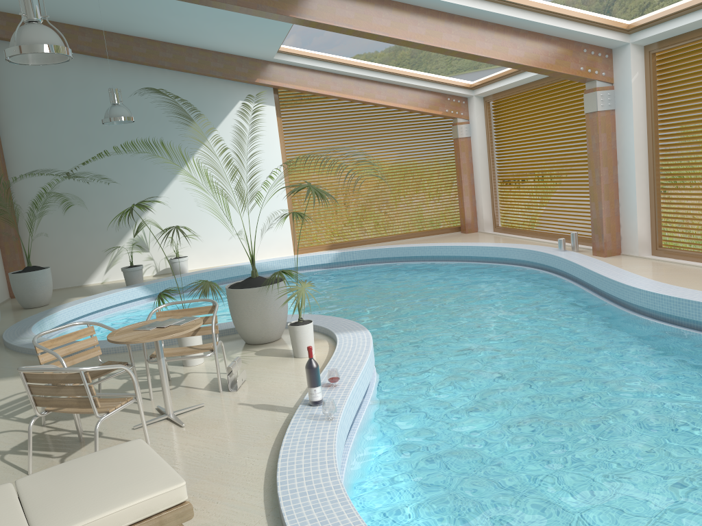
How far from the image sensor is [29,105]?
11.9m

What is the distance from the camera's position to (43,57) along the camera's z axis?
5.19m

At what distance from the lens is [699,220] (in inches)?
331

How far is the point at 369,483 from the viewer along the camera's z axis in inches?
154

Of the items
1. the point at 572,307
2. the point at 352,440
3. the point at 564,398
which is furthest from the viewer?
the point at 572,307

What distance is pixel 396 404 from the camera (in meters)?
5.15

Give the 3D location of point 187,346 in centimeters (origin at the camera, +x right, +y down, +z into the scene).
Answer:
(-145, 74, 539)

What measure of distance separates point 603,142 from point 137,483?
8.34 meters

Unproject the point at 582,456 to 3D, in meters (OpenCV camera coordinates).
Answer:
(1.50, 1.26, 3.94)

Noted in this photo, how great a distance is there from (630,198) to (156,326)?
23.7 ft

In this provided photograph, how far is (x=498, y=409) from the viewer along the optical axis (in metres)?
4.82

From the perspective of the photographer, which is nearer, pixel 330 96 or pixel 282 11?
pixel 282 11

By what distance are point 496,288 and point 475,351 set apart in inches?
119

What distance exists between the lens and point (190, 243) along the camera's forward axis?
12.9 m

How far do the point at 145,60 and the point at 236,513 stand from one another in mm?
10808

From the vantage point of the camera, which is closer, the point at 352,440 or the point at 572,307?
the point at 352,440

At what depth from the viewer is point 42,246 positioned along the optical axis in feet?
40.2

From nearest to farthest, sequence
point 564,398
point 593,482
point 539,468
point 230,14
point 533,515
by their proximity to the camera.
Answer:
point 533,515, point 593,482, point 539,468, point 564,398, point 230,14

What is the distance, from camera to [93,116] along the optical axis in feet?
40.0

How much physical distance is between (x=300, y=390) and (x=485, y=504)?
1.92 metres

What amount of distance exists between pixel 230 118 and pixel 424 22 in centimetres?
584

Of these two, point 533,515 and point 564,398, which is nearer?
point 533,515

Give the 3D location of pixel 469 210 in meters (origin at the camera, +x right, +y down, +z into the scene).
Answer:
(2.73, -1.21, 14.03)
